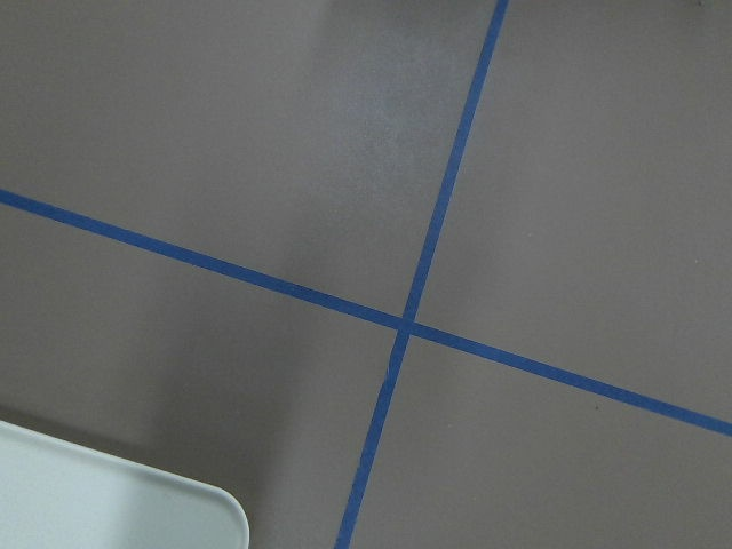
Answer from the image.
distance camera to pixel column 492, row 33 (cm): 47
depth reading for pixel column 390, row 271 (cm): 42
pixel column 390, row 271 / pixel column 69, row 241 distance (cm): 25
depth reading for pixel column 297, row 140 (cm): 43
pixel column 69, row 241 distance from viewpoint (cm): 40
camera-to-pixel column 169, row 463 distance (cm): 38
